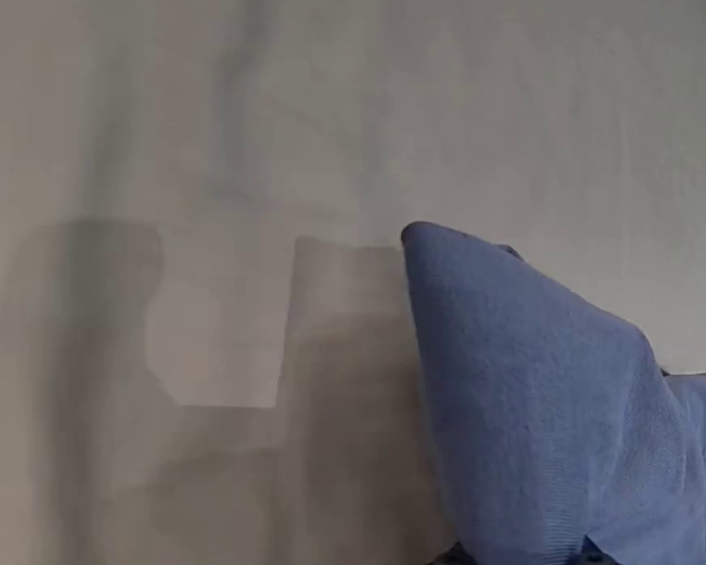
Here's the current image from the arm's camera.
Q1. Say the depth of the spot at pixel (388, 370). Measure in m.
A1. approx. 0.155 m

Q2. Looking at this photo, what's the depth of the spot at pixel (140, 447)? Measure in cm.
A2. approx. 12.0 cm

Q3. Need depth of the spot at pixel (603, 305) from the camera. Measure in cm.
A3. approx. 20.9 cm

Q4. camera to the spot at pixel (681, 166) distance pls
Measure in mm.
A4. approx. 303 mm

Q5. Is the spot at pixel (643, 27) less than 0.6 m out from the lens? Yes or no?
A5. yes

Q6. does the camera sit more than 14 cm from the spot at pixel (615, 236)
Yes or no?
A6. yes

